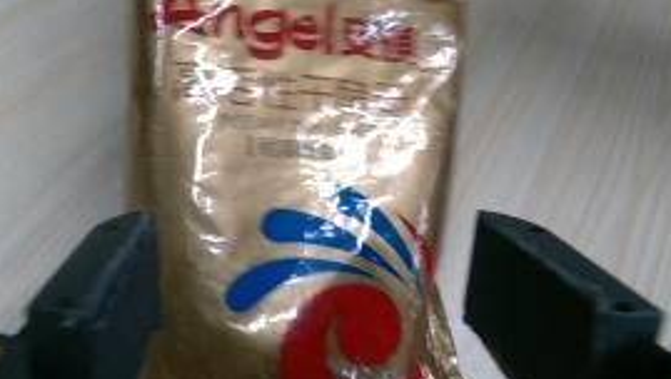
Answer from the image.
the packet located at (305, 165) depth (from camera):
12.5 cm
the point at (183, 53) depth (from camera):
12.0 cm
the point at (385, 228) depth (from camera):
12.9 cm
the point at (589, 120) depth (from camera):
23.9 cm
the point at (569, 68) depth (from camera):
25.3 cm
